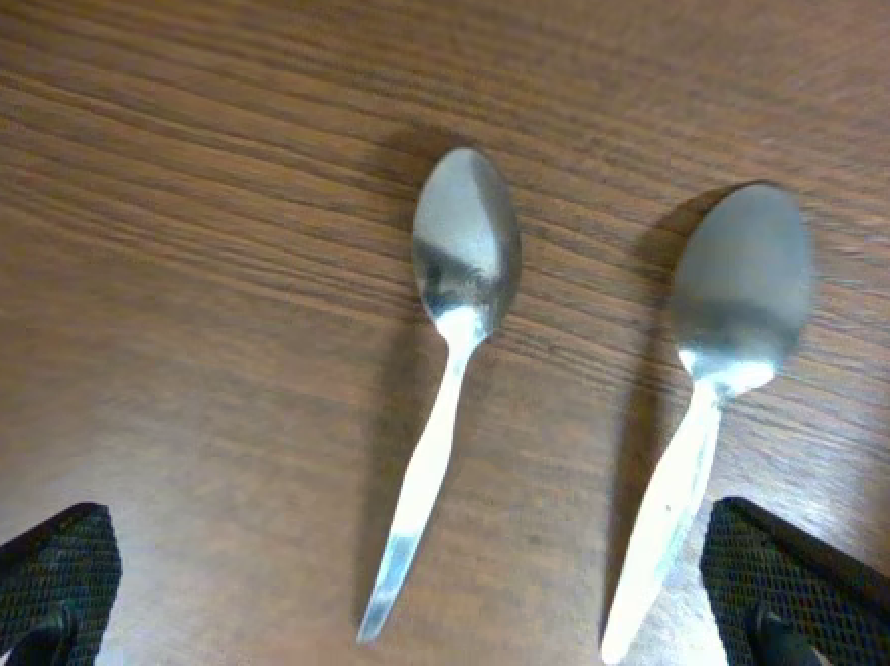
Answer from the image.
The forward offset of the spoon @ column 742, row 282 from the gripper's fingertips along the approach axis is 5.6 cm.
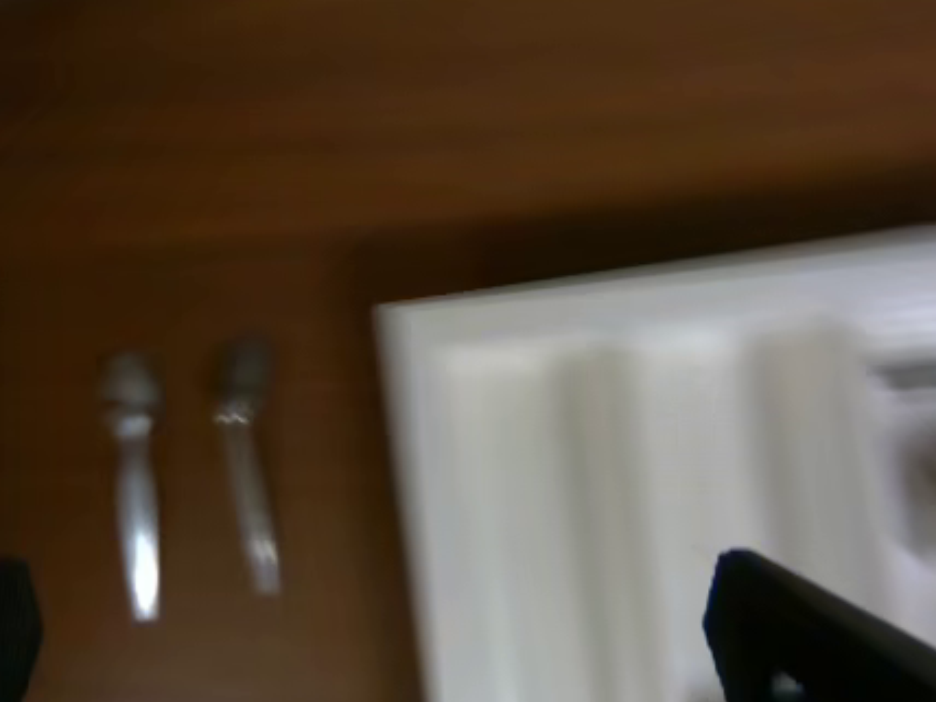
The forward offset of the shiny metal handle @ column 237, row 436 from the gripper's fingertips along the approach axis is 23.2 cm.
